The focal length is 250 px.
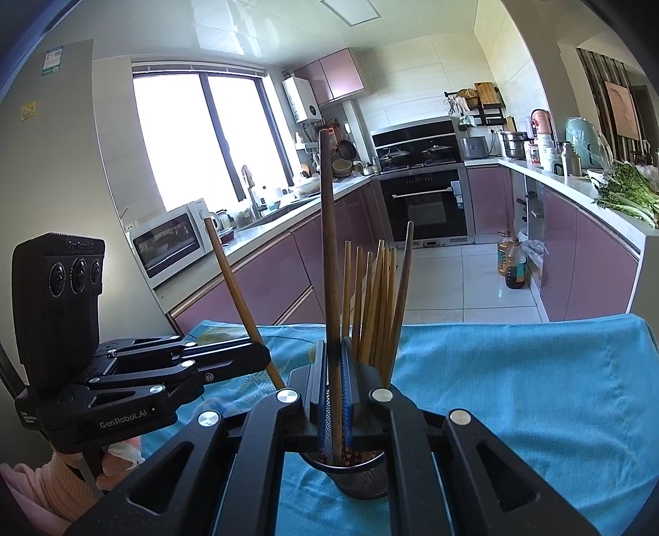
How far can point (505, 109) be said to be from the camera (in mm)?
1608

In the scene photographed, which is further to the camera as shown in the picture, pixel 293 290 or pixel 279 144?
pixel 279 144

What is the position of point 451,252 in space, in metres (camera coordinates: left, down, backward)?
(-1.110, -0.305, -2.138)

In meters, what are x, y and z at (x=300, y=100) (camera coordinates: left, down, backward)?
(0.309, -1.836, -2.011)

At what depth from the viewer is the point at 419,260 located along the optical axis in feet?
7.218

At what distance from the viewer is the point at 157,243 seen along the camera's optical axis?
812 millimetres

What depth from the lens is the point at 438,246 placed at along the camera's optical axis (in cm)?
231.1

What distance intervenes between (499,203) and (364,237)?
4.265 ft

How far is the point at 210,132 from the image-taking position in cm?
149.5

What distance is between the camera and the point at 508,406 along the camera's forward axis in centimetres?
20.2

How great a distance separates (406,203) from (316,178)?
86.5 centimetres

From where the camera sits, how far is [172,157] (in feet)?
4.107

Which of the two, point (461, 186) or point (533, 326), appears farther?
point (461, 186)

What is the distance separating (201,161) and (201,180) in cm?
15.3

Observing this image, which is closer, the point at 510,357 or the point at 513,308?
the point at 510,357

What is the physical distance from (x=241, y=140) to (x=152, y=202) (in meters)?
1.104

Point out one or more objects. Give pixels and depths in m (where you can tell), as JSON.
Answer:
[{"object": "blue cloth", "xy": [535, 391], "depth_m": 0.197}, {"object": "black mesh utensil cup", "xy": [356, 473]}, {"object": "dark brown chopstick", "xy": [330, 247], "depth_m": 0.109}, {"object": "microwave", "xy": [169, 243], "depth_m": 0.860}, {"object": "light chopstick", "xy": [237, 292]}]

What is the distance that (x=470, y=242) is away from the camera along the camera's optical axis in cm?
212.6
